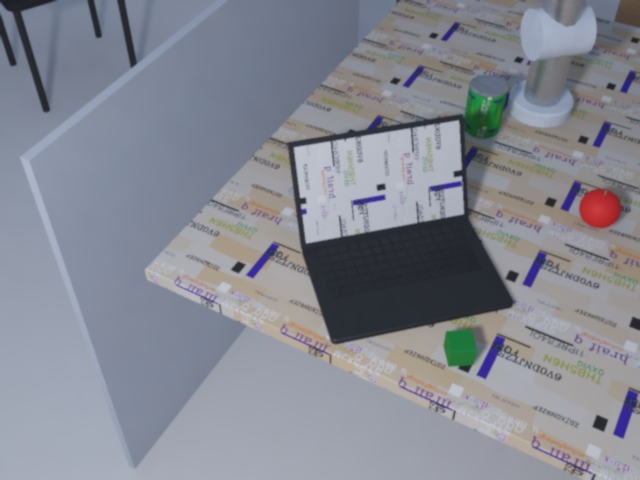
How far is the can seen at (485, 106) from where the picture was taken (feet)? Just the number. 5
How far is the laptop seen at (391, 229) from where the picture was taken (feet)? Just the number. 5
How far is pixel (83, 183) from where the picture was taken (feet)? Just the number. 5
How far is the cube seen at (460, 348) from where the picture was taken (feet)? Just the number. 4
